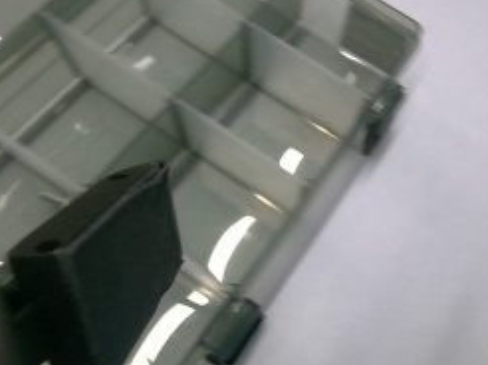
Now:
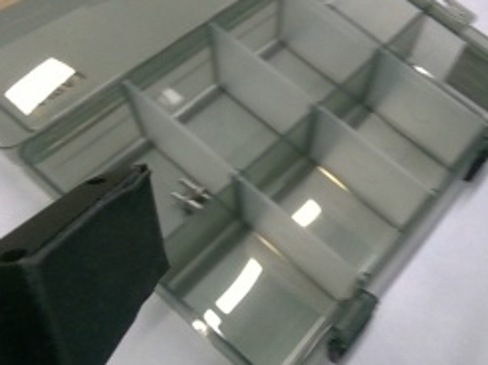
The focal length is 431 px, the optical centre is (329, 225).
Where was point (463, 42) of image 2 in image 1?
[347, 1]
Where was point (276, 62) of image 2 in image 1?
[146, 45]
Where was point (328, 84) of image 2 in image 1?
[207, 61]
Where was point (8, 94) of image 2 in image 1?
out of view
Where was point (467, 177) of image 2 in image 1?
[365, 151]
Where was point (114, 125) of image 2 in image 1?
out of view
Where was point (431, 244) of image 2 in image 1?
[331, 229]
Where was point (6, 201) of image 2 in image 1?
out of view
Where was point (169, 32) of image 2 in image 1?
[17, 22]
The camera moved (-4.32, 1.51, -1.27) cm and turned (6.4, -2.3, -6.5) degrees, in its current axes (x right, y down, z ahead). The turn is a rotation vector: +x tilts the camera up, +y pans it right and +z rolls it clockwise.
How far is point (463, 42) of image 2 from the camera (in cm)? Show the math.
Same point in image 1: (347, 1)
Lens distortion: small
With the camera's turn undone = (347, 1) rotated by (-6.4, 2.3, 6.5) degrees = (385, 62)
Parallax in x = 385 - 463 = -78 px
Pixels from centre = 385 - 329 = 56 px
Depth = (focal length * move right - pixels from centre * move ahead) / parallax = (431 * (-4.32) - 56 * (-1.27)) / (-78) = (-1861.92 - (-71.12)) / (-78) = -1790.8 / (-78) = 23.0 cm
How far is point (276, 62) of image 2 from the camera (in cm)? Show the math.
Same point in image 1: (146, 45)
Lens distortion: small
With the camera's turn undone = (146, 45) rotated by (-6.4, 2.3, 6.5) degrees = (191, 84)
Parallax in x = 191 - 276 = -85 px
Pixels from centre = 191 - 329 = -138 px
Depth = (focal length * move right - pixels from centre * move ahead) / parallax = (431 * (-4.32) - (-138) * (-1.27)) / (-85) = (-1861.92 - 175.26) / (-85) = -2037.18 / (-85) = 24.0 cm
